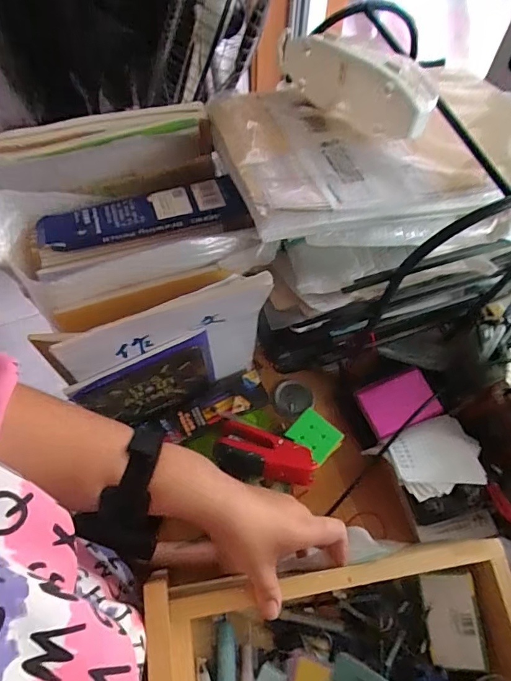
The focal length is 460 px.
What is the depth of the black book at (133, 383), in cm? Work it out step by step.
Opposite edges: (69, 399), (207, 335)
True span ≈ 17.0 cm
Apparent span = √((207 - 69)² + (399 - 335)²) = 152 px
Distance = focal length · true span / apparent span = 460 · 17.0 / 152 = 51.4 cm
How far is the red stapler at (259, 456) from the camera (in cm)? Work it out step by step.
Opposite edges: (215, 442), (312, 476)
True span ≈ 12.2 cm
Apparent span = √((312 - 215)² + (476 - 442)²) = 103 px
Distance = focal length · true span / apparent span = 460 · 12.2 / 103 = 54.5 cm
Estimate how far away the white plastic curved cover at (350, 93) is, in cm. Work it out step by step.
Opposite edges: (281, 54), (430, 114)
True span ≈ 15.4 cm
Apparent span = √((430 - 281)² + (114 - 54)²) = 161 px
Distance = focal length · true span / apparent span = 460 · 15.4 / 161 = 44.0 cm
